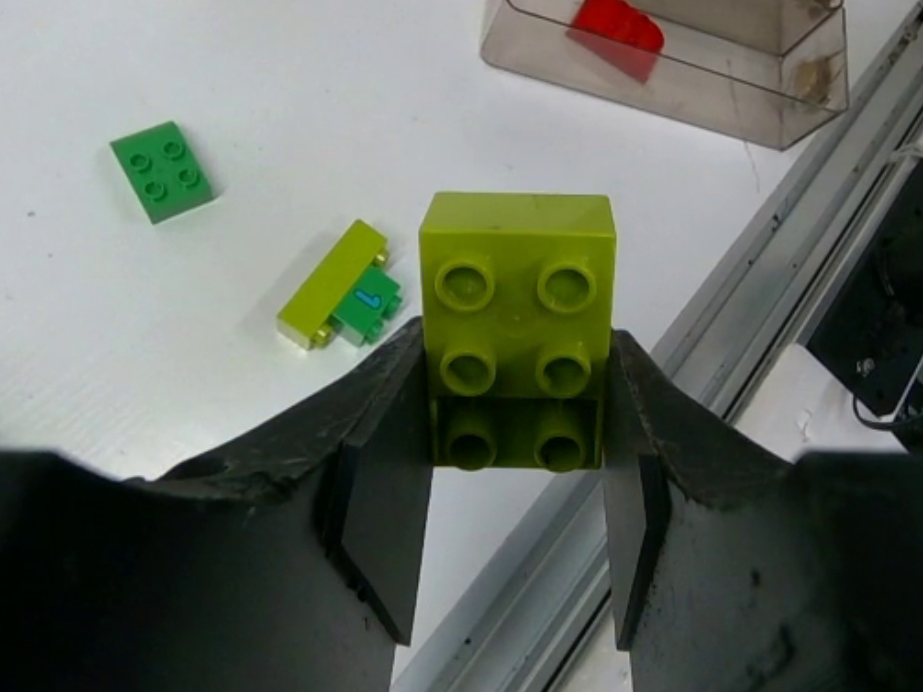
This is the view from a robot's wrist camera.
Grasp planning: width of the yellow-green brick near column 518, row 327? Roughly is fine. Tell me briefly.
3 cm wide.
Which is nearest the camera out of the flat green brick near column 160, row 171 and the yellow-green brick near column 518, row 327? Tell me briefly.
Pretty sure it's the yellow-green brick.
length the yellow-green brick near column 518, row 327 please
Roughly is fine. Tell me briefly.
It comes to about 5 cm.
